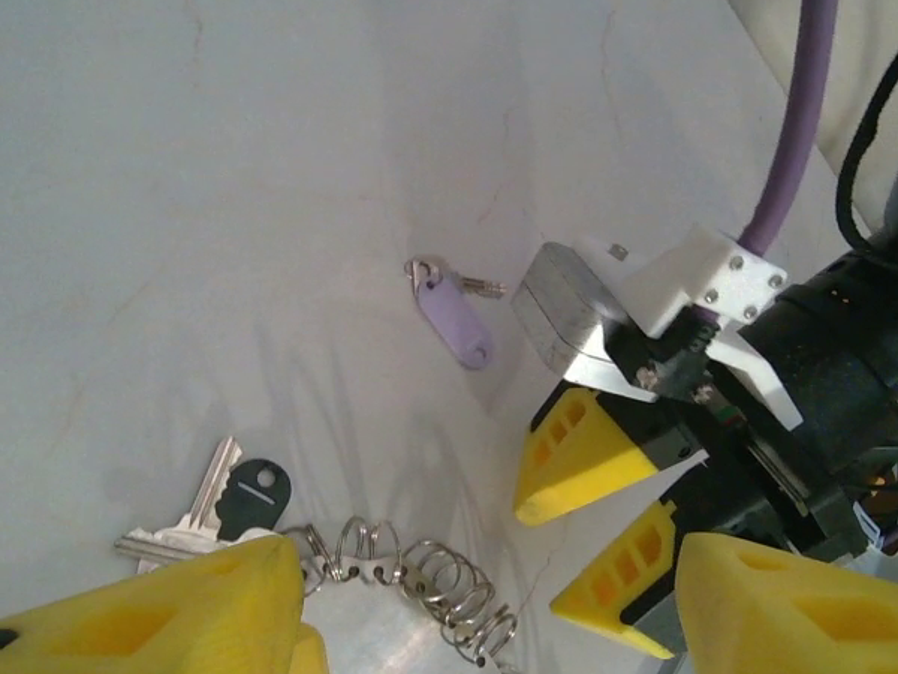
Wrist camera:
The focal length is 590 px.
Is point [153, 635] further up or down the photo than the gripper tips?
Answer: Down
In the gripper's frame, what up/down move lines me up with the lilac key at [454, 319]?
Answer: Down: 3.6 centimeters
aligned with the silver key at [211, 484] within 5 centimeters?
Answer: No
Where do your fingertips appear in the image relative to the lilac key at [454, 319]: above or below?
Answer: Below
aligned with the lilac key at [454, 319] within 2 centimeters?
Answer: No
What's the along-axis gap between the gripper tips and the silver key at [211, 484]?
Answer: Around 8.7 centimeters
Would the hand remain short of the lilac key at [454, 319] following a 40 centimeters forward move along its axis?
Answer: No
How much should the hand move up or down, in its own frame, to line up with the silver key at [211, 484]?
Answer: Down: 5.5 centimeters
